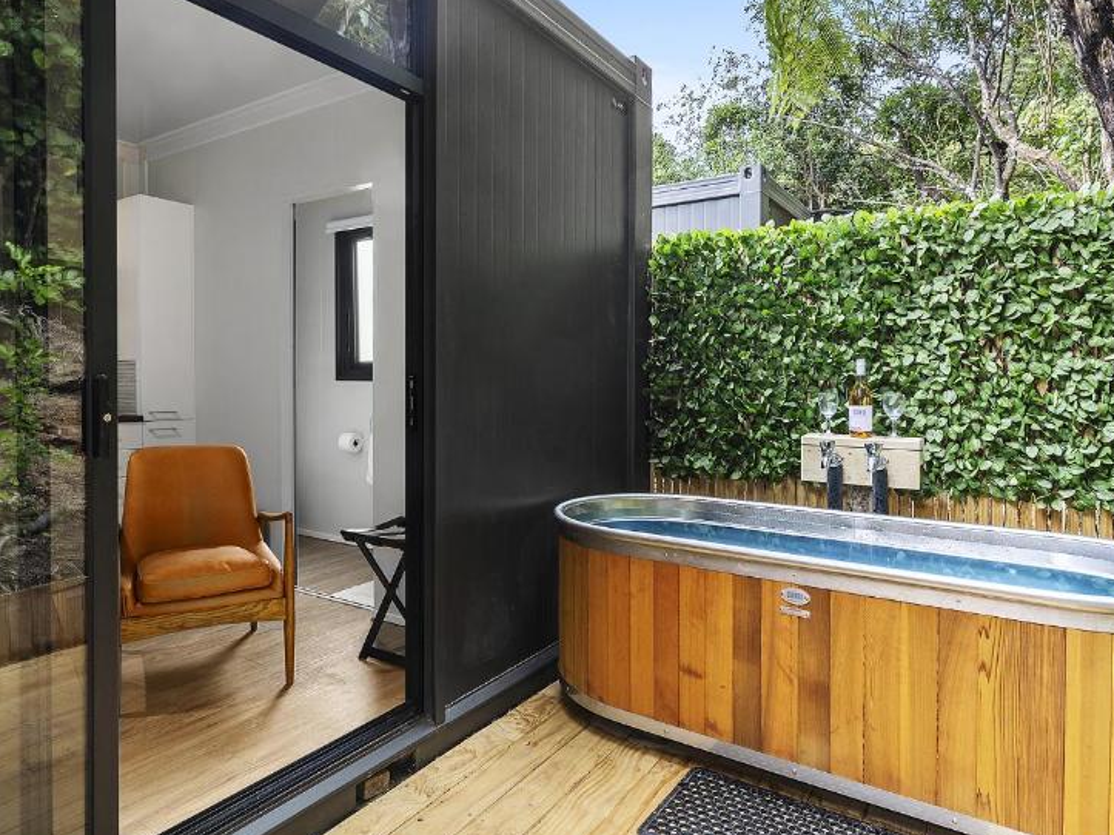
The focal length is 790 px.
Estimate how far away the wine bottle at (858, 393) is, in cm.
327.5
